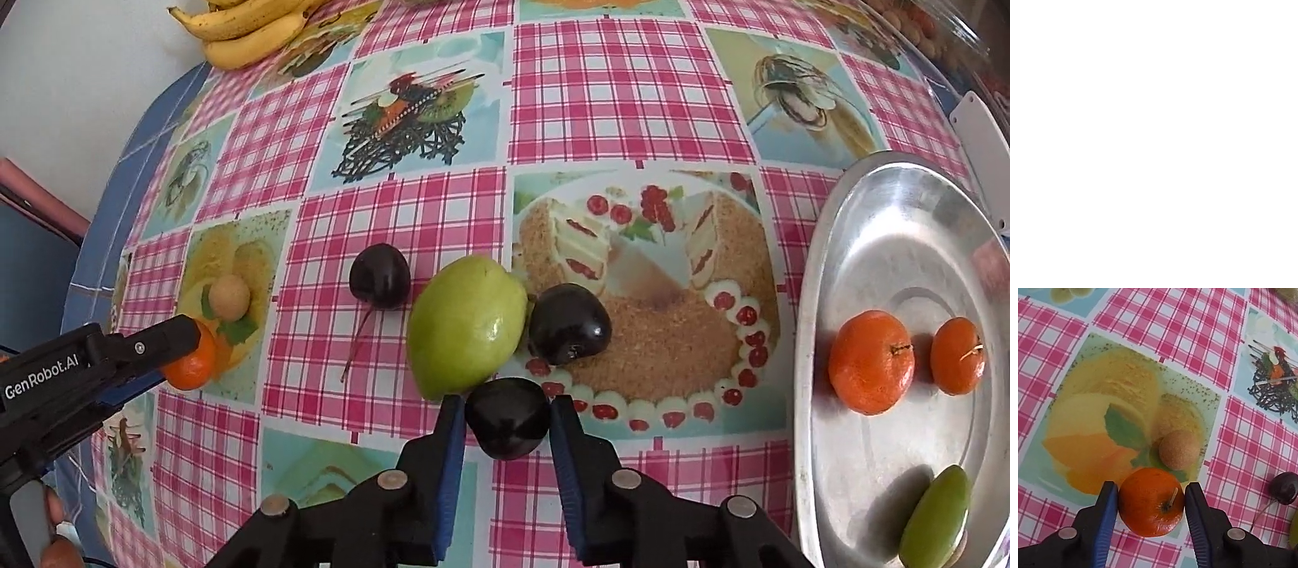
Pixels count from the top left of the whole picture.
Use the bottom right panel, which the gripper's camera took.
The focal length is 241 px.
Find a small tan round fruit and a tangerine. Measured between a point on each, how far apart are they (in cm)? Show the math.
Small tan round fruit: at (1179, 449), depth ≈ 14.1 cm
Tangerine: at (1148, 510), depth ≈ 10.5 cm
Difference in the image plane ≈ 3.1 cm
Depth difference = 14.1 - 10.5 = 3.6 cm
Straight-line distance = √(difference in the image plane² + depth difference²) = √(3.1² + 3.6²) = 4.8 cm
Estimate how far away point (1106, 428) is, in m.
0.153
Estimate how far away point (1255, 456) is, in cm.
18.0
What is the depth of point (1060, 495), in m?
0.135
